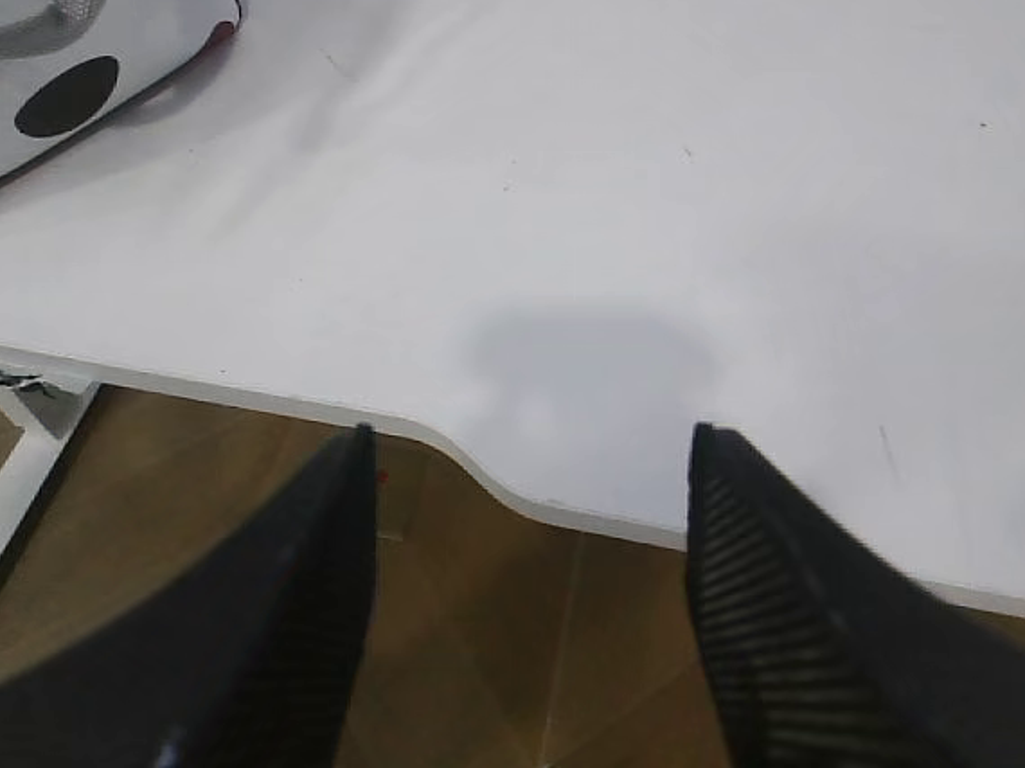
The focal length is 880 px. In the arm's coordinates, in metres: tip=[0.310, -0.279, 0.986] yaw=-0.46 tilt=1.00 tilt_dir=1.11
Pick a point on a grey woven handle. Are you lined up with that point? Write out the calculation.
Grey woven handle: pixel (62, 22)
Spot straight below the gripper: (514, 714)
Gap right in the picture ≈ -0.173 m
Gap up in the picture ≈ 0.235 m
Picture right, in the arm's axes = (cos(yaw), sin(yaw)) = (cos(-0.46), sin(-0.46)) = (0.896, -0.444)
Picture up, in the arm's axes = (-sin(yaw), cos(yaw)) = (0.444, 0.896)
Move = gap right * picture right + gap up * picture up = -0.173 * (0.896, -0.444) + 0.235 * (0.444, 0.896) = (-0.051, 0.287) m
Target = tip + move = (0.310, -0.279) + (-0.051, 0.287) = (0.259, 0.008) m
Length of the move = sqrt((-0.051)^2 + 0.287^2) = 0.291 m
Lined up (within 0.02 m)? 0.291 >= 0.02, so no
